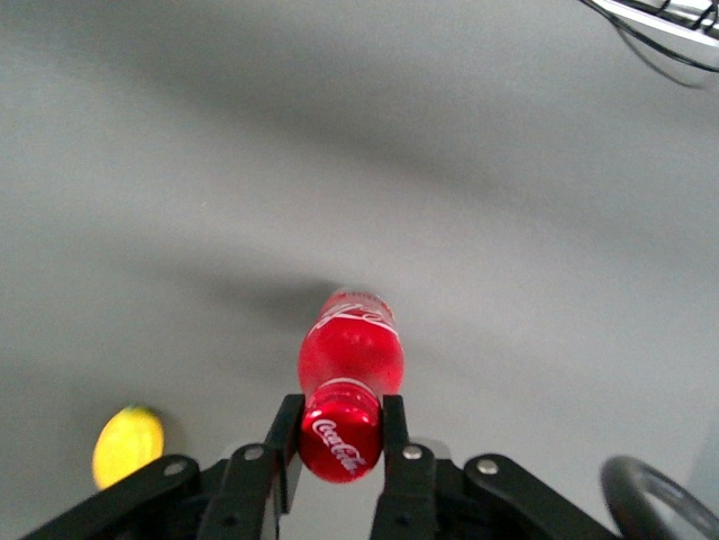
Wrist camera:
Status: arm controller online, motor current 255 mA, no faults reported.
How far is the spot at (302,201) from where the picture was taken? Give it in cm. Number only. 39.6
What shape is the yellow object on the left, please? Rounded oval
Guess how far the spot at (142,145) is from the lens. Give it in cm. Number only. 38.7
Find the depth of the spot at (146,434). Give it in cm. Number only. 39.2
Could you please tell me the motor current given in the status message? The motor current is 255 mA.
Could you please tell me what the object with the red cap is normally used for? Holding a drink
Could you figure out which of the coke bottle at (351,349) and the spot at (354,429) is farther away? coke bottle at (351,349)
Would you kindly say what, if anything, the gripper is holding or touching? The gripper is holding a red Coca-Cola bottle by its cap end.
